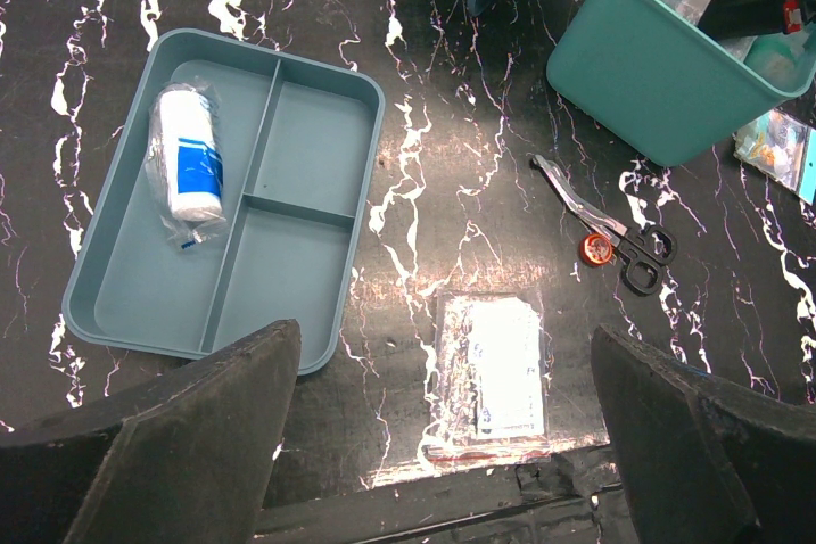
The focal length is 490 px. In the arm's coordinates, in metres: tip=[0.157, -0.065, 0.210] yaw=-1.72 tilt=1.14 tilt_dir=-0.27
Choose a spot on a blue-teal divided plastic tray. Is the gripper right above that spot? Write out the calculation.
Blue-teal divided plastic tray: at (163, 299)
Spot straight below the gripper: (376, 369)
Error right in the picture ≈ -0.139 m
Error up in the picture ≈ 0.042 m
Picture right, in the arm's axes = (cos(yaw), sin(yaw)) = (cos(-1.72), sin(-1.72)) = (-0.149, -0.989)
Picture up, in the arm's axes = (-sin(yaw), cos(yaw)) = (0.989, -0.149)
Move = error right × picture right + error up × picture up = -0.139 × (-0.149, -0.989) + 0.042 × (0.989, -0.149) = (0.062, 0.131) m
Goal = tip + move = (0.157, -0.065) + (0.062, 0.131) = (0.219, 0.066) m
Distance to move = √(0.062² + 0.131²) = 0.145 m
Lined up (within 0.02 m)? 0.145 ≥ 0.02, so no
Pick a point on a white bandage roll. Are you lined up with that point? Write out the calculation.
White bandage roll: at (192, 162)
Spot straight below the gripper: (376, 369)
Error right in the picture ≈ -0.123 m
Error up in the picture ≈ 0.125 m
Picture right, in the arm's axes = (cos(yaw), sin(yaw)) = (cos(-1.72), sin(-1.72)) = (-0.149, -0.989)
Picture up, in the arm's axes = (-sin(yaw), cos(yaw)) = (0.989, -0.149)
Move = error right × picture right + error up × picture up = -0.123 × (-0.149, -0.989) + 0.125 × (0.989, -0.149) = (0.142, 0.103) m
Goal = tip + move = (0.157, -0.065) + (0.142, 0.103) = (0.299, 0.038) m
Distance to move = √(0.142² + 0.103²) = 0.175 m
Lined up (within 0.02 m)? 0.175 ≥ 0.02, so no
